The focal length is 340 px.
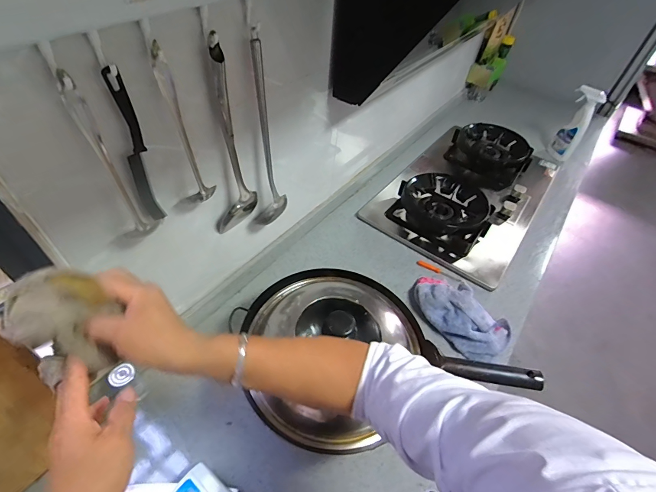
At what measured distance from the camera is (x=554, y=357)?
1.45 metres

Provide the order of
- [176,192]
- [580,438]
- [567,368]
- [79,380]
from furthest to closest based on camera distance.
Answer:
[567,368], [176,192], [79,380], [580,438]

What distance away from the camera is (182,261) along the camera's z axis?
0.64 meters

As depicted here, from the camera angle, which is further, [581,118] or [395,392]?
[581,118]

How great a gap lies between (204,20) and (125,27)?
10.8cm

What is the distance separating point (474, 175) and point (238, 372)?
44.31 inches

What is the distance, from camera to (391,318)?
66.3 centimetres

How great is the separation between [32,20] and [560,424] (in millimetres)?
543

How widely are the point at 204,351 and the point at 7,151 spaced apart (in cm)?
29.2

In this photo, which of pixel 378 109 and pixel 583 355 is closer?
pixel 378 109

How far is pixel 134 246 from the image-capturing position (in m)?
0.53

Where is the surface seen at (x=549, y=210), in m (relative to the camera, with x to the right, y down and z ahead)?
(0.686, -0.111, 1.066)

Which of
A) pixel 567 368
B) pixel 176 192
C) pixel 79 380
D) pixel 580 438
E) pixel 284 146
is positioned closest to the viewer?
pixel 580 438

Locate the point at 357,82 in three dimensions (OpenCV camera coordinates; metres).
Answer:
(0.061, -0.335, 0.704)

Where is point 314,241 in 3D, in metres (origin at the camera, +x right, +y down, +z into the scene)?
(-0.037, -0.011, 0.953)

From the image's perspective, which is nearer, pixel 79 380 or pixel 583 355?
pixel 79 380

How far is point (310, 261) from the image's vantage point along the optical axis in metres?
0.91

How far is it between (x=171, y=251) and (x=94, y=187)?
18.1 cm

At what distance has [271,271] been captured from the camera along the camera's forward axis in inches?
34.44

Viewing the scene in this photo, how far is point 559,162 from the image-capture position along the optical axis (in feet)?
4.24

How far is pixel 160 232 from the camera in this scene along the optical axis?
0.57 m

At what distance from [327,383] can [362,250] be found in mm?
607

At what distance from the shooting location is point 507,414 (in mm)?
245
